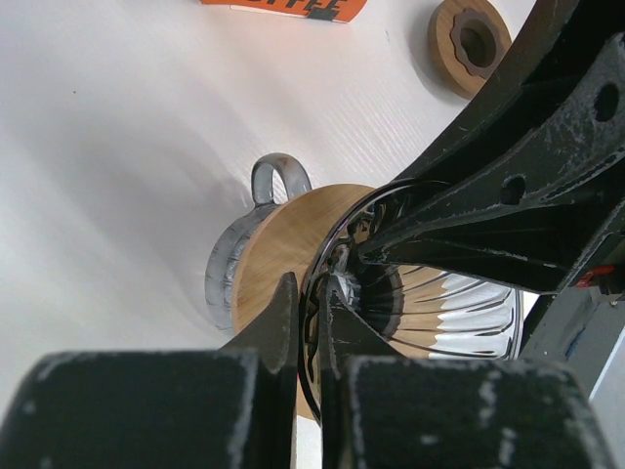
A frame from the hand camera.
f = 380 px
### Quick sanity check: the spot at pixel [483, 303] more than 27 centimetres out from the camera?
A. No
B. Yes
A

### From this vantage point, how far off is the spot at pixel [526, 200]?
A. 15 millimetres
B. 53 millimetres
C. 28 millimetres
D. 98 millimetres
D

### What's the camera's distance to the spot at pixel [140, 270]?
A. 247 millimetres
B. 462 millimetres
A

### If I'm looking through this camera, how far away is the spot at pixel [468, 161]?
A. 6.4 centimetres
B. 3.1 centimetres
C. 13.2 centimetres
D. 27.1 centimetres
C

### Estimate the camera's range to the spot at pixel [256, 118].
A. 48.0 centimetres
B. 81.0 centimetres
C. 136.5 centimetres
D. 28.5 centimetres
D

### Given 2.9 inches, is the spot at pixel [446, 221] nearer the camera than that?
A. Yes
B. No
B

